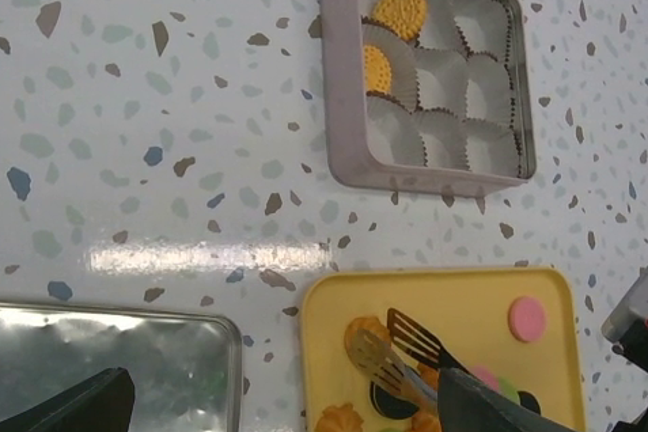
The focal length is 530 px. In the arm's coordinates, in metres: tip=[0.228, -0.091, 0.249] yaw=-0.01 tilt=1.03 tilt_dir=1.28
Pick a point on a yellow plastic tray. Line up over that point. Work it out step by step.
Yellow plastic tray: at (461, 306)
Going straight down, the gripper lands at: (149, 366)
Gap right in the picture ≈ 0.274 m
Gap up in the picture ≈ 0.053 m
Picture right, in the arm's axes = (cos(yaw), sin(yaw)) = (cos(-0.01), sin(-0.01)) = (1.000, -0.010)
Picture up, in the arm's axes = (-sin(yaw), cos(yaw)) = (0.010, 1.000)
Move = gap right × picture right + gap up × picture up = 0.274 × (1.000, -0.010) + 0.053 × (0.010, 1.000) = (0.275, 0.050) m
Target = tip + move = (0.228, -0.091) + (0.275, 0.050) = (0.503, -0.041) m
Length of the move = √(0.275² + 0.050²) = 0.280 m
Lined up already (within 0.02 m)? 0.280 ≥ 0.02, so no
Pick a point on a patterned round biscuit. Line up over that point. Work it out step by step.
Patterned round biscuit: at (401, 8)
Going straight down, the gripper lands at: (149, 366)
Gap right in the picture ≈ 0.188 m
Gap up in the picture ≈ 0.299 m
Picture right, in the arm's axes = (cos(yaw), sin(yaw)) = (cos(-0.01), sin(-0.01)) = (1.000, -0.010)
Picture up, in the arm's axes = (-sin(yaw), cos(yaw)) = (0.010, 1.000)
Move = gap right × picture right + gap up × picture up = 0.188 × (1.000, -0.010) + 0.299 × (0.010, 1.000) = (0.191, 0.297) m
Target = tip + move = (0.228, -0.091) + (0.191, 0.297) = (0.419, 0.206) m
Length of the move = √(0.191² + 0.297²) = 0.353 m
Lined up already (within 0.02 m)? 0.353 ≥ 0.02, so no
